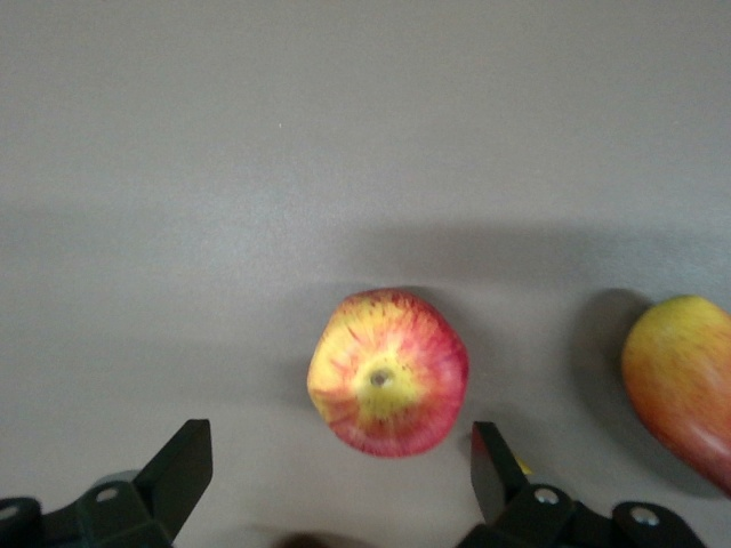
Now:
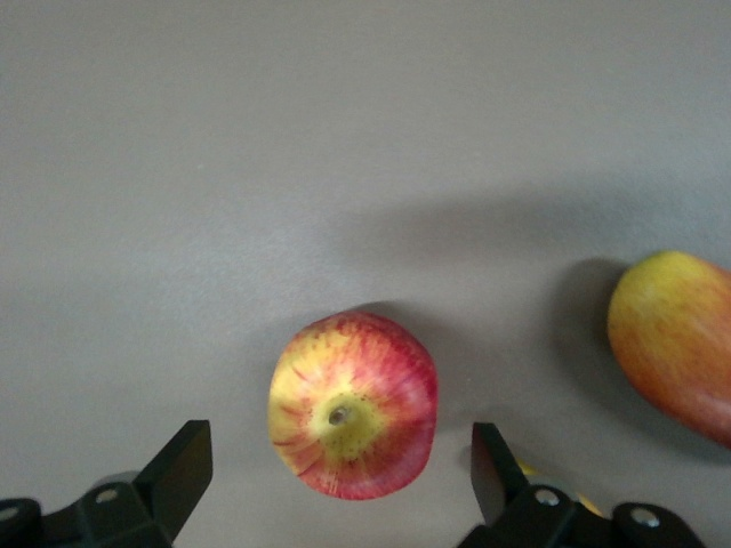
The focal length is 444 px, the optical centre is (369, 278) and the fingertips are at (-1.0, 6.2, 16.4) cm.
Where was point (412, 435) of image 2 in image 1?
[442, 408]
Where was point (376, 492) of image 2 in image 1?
[397, 452]
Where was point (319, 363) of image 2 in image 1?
[373, 328]
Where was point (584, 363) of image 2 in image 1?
[592, 380]
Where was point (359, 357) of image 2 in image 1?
[409, 331]
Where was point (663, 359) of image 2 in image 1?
[670, 388]
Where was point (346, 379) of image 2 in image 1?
[394, 347]
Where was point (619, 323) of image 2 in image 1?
[636, 350]
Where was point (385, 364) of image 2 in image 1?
[431, 341]
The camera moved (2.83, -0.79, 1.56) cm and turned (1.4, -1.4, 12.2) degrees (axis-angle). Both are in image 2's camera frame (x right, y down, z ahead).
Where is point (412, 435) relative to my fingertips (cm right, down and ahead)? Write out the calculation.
Match in image 1: (442, 408)
Lens distortion: small
Corrected for the turn = (442, 408) rotated by (-1.4, 1.4, -12.2) degrees = (481, 401)
Shift in x = 481 − 412 = 69 px
Pixels from centre = 481 − 369 = 112 px
Depth = (focal length × move right − pixels from centre × move ahead) / shift = (444 × 2.83 − 112 × 1.56) / 69 = (1256.52 − 174.72) / 69 = 1081.8 / 69 = 15.7 cm
Right of the camera = (x − centre x) × depth / focal length = (412 − 369) × 15.7 / 444 = 1.5 cm
Down from the camera = (y − centre y) × depth / focal length = (435 − 278) × 15.7 / 444 = 5.6 cm
From the fingertips = (right, down, depth) − fingertips = (1.5, 5.6, 15.7) − (-1.0, 6.2, 16.4) = (2.5, -0.6, -0.7) cm
Between the fingers? maybe
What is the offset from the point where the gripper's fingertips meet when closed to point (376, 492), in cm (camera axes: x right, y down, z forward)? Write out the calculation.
Match in image 1: (397, 452)
Lens distortion: small
Corrected for the turn = (397, 452) rotated by (-1.4, 1.4, -12.2) degrees = (446, 454)
Shift in x = 446 − 376 = 70 px
Pixels from centre = 446 − 369 = 77 px
Depth = (focal length × move right − pixels from centre × move ahead) / shift = (444 × 2.83 − 77 × 1.56) / 70 = (1256.52 − 120.12) / 70 = 1136.4 / 70 = 16.2 cm
Right of the camera = (x − centre x) × depth / focal length = (376 − 369) × 16.2 / 444 = 0.3 cm
Down from the camera = (y − centre y) × depth / focal length = (492 − 278) × 16.2 / 444 = 7.8 cm
From the fingertips = (right, down, depth) − fingertips = (0.3, 7.8, 16.2) − (-1.0, 6.2, 16.4) = (1.3, 1.6, -0.2) cm
Between the fingers? maybe
